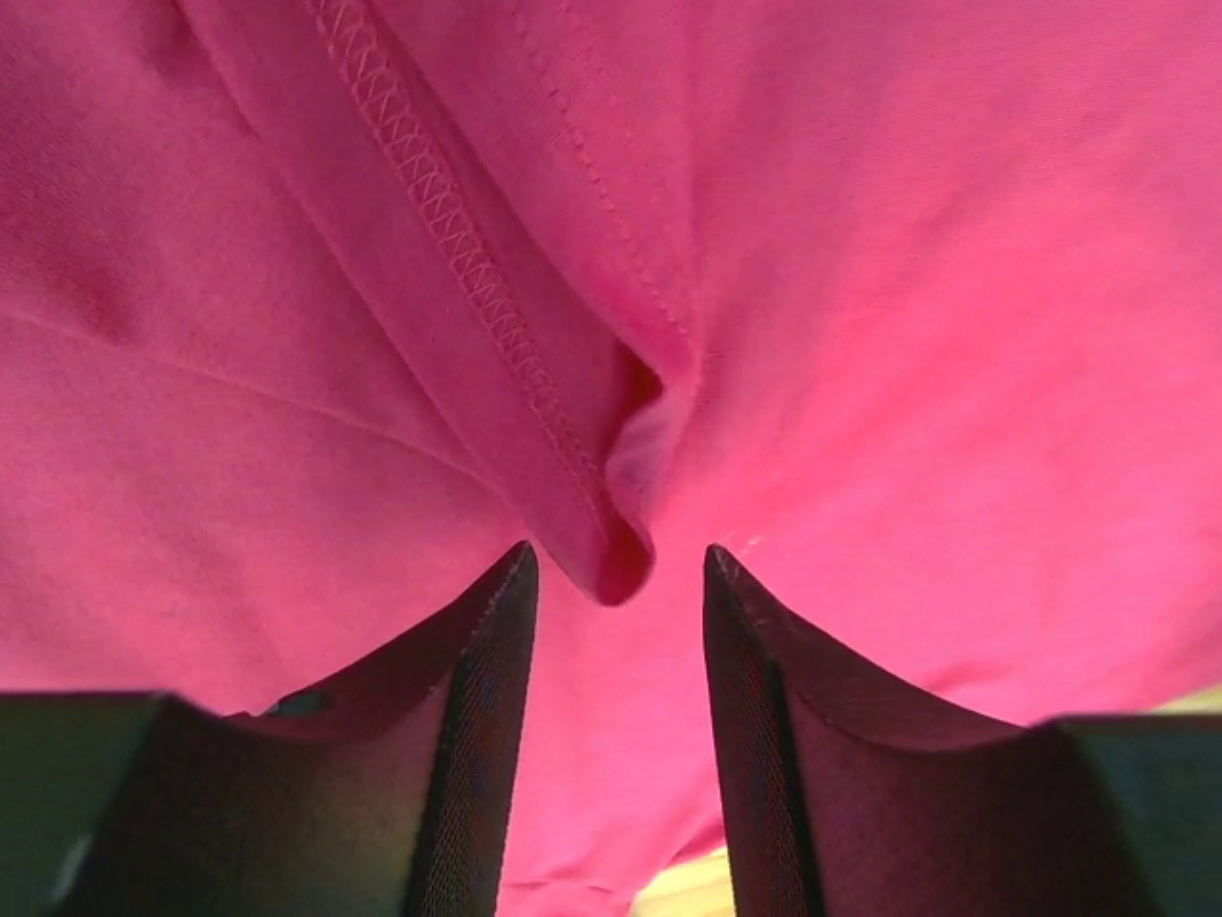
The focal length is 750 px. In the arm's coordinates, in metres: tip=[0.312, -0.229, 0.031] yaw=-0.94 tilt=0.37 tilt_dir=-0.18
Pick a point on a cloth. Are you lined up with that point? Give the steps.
Cloth: at (837, 291)
Going straight down, the gripper lands at: (617, 564)
Offset right in the picture ≈ 0.050 m
Offset up in the picture ≈ 0.046 m
Picture right, in the arm's axes = (cos(yaw), sin(yaw)) = (cos(-0.94), sin(-0.94)) = (0.590, -0.808)
Picture up, in the arm's axes = (-sin(yaw), cos(yaw)) = (0.808, 0.590)
Move = offset right * picture right + offset up * picture up = 0.050 * (0.590, -0.808) + 0.046 * (0.808, 0.590) = (0.067, -0.013) m
New position = tip + move = (0.312, -0.229) + (0.067, -0.013) = (0.379, -0.242) m
Length of the move = sqrt(0.067^2 + (-0.013)^2) = 0.068 m
Lined up (within 0.02 m)? 0.068 >= 0.02, so no
